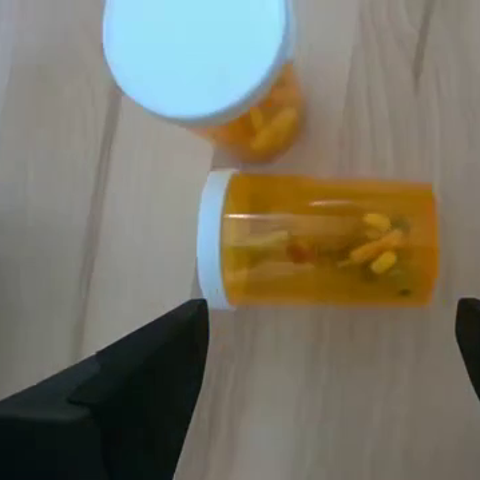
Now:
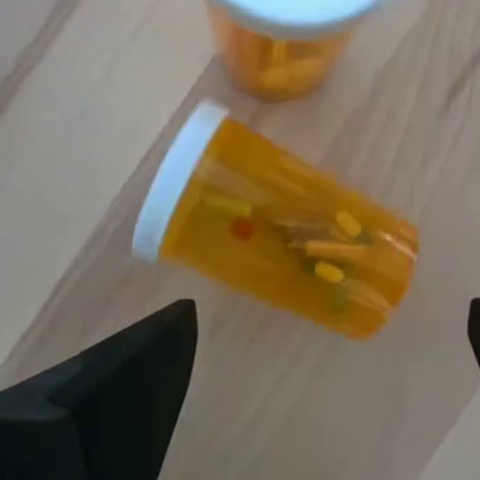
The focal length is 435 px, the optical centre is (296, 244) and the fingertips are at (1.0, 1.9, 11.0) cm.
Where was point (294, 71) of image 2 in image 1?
[276, 125]
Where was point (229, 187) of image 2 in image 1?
[259, 227]
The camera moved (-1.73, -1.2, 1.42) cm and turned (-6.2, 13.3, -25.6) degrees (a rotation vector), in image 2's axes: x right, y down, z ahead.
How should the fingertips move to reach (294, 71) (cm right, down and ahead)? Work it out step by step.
In image 1: (276, 125)
Lens distortion: small
With the camera's turn undone = (276, 125) rotated by (6.2, -13.3, 25.6) degrees = (241, 51)
Parallax in x = 241 - 294 = -53 px
Pixels from centre = 241 - 296 = -55 px
Depth = (focal length · move right - pixels from centre · move ahead) / parallax = (435 · (-1.73) - (-55) · 1.42) / (-53) = (-752.55 - (-78.1)) / (-53) = -674.45 / (-53) = 12.7 cm
Right of the camera = (x - centre x) · depth / focal length = (294 - 296) · 12.7 / 435 = -0.1 cm
Down from the camera = (y - centre y) · depth / focal length = (71 - 244) · 12.7 / 435 = -5.1 cm
Offset = (right, down, depth) - fingertips = (-0.1, -5.1, 12.7) - (1.0, 1.9, 11.0) = (-1.1, -7.0, 1.7) cm
Between the fingers? no
